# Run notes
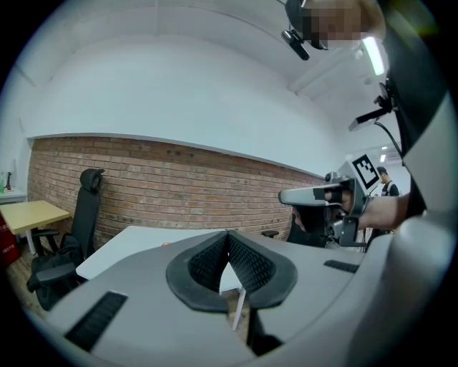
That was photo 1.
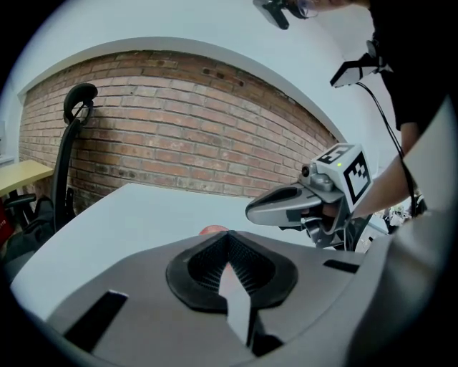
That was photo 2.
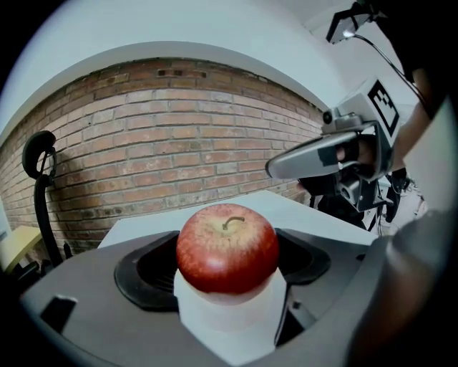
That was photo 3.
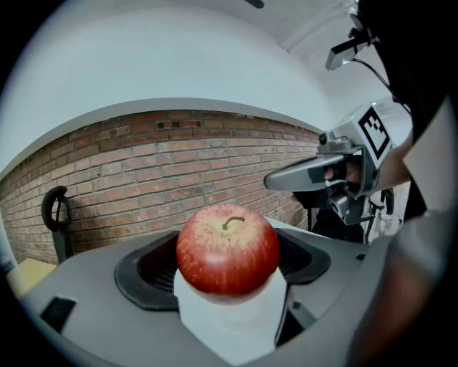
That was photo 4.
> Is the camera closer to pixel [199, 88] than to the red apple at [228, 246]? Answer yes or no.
no
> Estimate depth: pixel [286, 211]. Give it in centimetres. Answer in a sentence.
It's roughly 83.8 cm from the lens.
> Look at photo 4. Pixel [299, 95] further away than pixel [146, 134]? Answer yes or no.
yes
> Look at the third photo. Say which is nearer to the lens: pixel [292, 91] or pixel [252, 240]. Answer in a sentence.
Pixel [252, 240] is the nearer one.
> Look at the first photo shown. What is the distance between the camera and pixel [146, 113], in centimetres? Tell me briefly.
Looks like 59.5 cm.
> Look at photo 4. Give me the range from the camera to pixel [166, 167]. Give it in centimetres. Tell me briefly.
About 45.8 cm.
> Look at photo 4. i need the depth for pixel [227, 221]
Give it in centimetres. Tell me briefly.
6.7 cm from the camera.
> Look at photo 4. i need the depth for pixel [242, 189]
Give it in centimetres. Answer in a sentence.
I'd say 63.6 cm.
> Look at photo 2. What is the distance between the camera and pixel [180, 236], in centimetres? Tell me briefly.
24.7 cm or so.
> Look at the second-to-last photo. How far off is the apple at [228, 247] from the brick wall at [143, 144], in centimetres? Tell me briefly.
Straight line: 47.8 cm.
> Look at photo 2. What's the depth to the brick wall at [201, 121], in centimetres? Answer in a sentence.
That's 46.1 cm.
